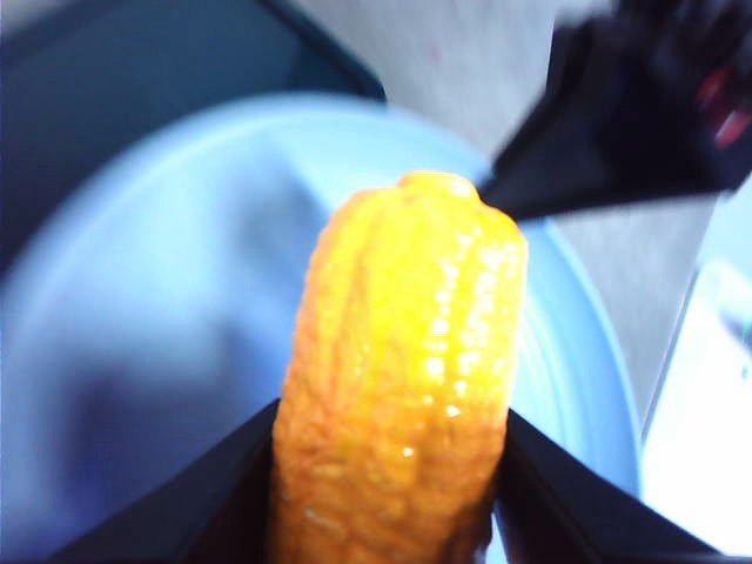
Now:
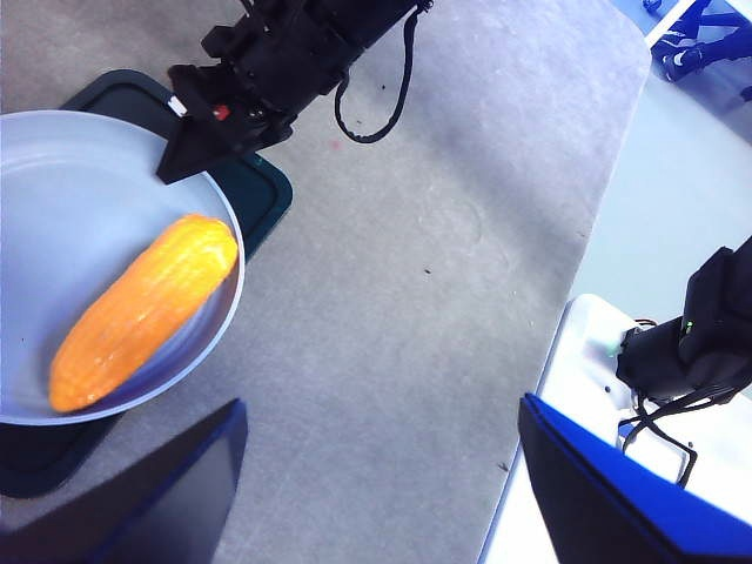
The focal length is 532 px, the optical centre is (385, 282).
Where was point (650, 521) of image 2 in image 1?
on the gripper
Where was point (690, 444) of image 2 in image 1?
out of view
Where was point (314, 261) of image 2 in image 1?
hidden
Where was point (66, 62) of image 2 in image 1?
out of view
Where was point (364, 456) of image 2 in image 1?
hidden
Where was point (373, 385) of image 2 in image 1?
hidden
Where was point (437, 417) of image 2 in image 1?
hidden
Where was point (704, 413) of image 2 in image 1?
out of view
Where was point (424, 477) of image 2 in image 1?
hidden
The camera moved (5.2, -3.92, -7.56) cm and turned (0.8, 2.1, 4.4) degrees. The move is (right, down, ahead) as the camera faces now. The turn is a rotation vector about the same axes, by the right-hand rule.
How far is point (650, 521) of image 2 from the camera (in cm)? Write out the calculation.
Same point in image 1: it moves with the camera, so can't triangulate
Estimated depth ≈ 7.3 cm
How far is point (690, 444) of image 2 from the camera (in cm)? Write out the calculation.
Same point in image 1: out of view, so can't triangulate
Estimated depth ≈ 47.7 cm
